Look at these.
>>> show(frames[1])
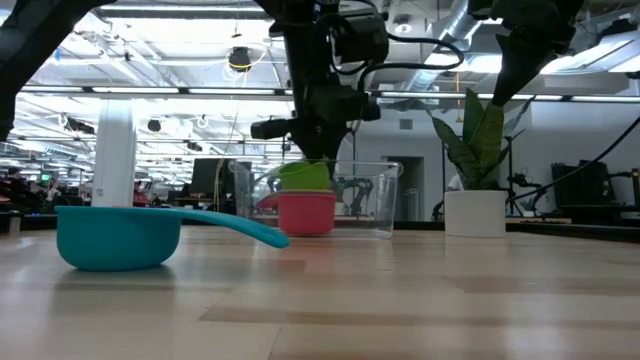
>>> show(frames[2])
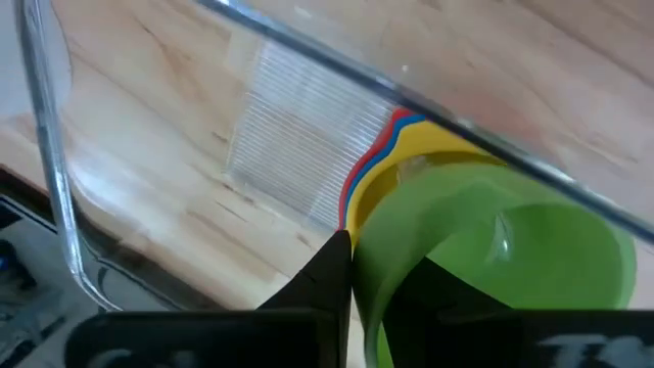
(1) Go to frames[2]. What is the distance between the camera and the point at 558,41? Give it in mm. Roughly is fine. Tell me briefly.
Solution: Around 133 mm.
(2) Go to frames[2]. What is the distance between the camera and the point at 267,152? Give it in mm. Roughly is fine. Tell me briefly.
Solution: Maybe 209 mm.
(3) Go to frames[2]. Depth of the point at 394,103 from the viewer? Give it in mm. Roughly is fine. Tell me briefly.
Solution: About 167 mm from the camera.
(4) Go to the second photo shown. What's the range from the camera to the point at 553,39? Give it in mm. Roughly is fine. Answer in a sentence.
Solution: Its depth is about 133 mm.
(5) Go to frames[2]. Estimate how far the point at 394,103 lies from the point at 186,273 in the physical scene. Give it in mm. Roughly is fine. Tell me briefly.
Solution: ~256 mm
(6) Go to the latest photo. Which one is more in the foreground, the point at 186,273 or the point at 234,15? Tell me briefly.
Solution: The point at 234,15.
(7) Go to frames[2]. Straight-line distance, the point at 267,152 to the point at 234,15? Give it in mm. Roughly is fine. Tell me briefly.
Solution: About 78 mm, straight-line.
